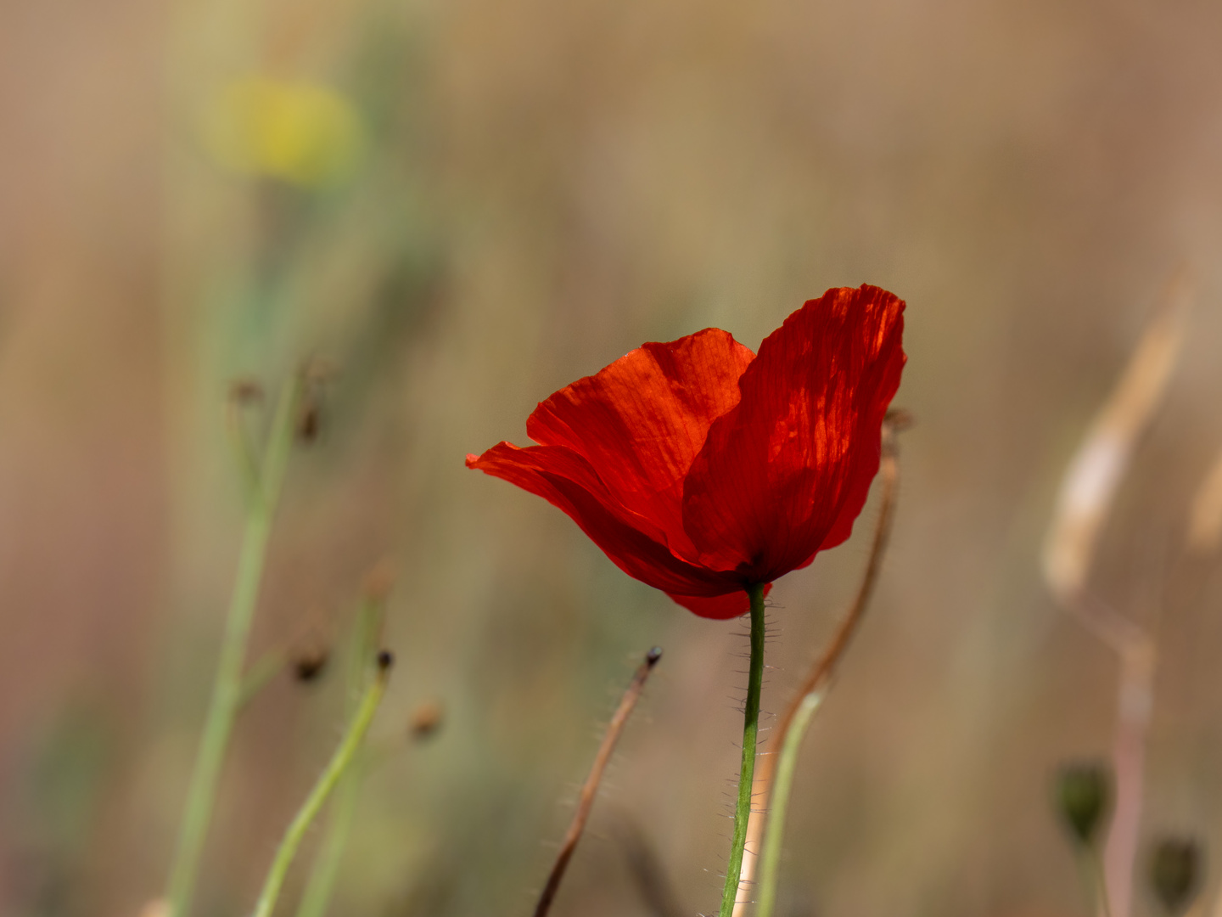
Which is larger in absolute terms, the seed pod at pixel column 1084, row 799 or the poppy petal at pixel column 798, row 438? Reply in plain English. In actual size, the bigger of the poppy petal at pixel column 798, row 438 and the seed pod at pixel column 1084, row 799 is the poppy petal.
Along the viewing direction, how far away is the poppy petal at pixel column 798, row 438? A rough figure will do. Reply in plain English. The poppy petal at pixel column 798, row 438 appears at a camera distance of 9 in.
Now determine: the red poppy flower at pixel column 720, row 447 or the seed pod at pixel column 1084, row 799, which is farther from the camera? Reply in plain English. In terms of distance to the camera, between the red poppy flower at pixel column 720, row 447 and the seed pod at pixel column 1084, row 799 the larger belongs to the seed pod.
